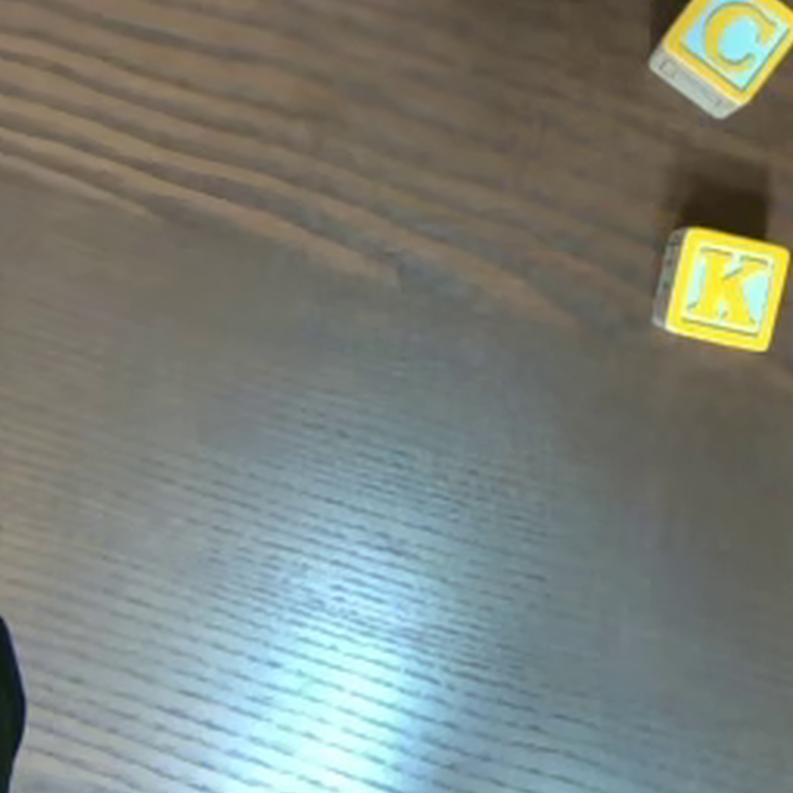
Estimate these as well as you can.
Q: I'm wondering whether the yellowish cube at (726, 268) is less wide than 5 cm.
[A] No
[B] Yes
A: B
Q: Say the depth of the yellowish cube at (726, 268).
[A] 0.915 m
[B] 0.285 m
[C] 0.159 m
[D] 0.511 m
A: B
